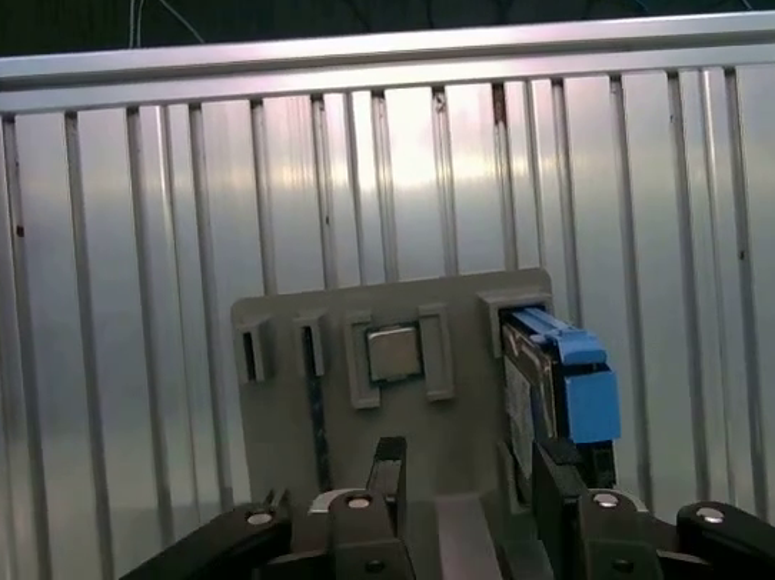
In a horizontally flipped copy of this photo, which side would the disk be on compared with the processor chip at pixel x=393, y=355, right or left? left
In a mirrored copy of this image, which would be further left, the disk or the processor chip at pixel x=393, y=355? the disk
